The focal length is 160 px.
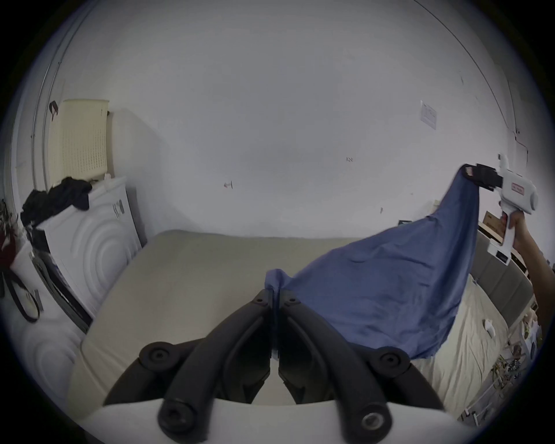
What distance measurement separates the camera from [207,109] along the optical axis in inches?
24.99

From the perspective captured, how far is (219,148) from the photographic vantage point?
2.410 ft

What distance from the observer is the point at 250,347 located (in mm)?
66

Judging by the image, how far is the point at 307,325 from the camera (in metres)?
0.068

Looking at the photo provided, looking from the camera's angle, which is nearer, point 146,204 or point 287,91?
point 287,91

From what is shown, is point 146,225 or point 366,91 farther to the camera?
point 146,225

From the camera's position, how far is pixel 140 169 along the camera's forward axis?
0.711 m

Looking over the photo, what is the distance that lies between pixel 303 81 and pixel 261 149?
1.391 feet

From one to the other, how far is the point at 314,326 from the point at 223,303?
20.22 inches

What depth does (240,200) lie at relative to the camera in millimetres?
865

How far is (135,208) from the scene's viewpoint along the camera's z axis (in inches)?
31.74

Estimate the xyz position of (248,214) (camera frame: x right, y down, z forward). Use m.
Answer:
(-0.163, -0.044, 0.905)

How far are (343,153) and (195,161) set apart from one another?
31.18 inches

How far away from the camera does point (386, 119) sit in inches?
27.99

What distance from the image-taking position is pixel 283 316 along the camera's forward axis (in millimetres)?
83

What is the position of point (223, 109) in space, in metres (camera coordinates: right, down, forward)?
(-0.264, -0.555, 0.648)

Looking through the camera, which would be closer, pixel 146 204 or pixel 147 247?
pixel 147 247

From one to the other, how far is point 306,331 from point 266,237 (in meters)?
0.872

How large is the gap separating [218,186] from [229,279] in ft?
1.604

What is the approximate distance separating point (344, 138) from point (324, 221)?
1.630 feet

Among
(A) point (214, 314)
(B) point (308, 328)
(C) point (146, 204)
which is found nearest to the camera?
(B) point (308, 328)

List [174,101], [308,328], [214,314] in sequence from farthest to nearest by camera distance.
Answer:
[174,101] > [214,314] > [308,328]

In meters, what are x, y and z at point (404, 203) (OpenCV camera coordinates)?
(0.941, -0.144, 0.978)
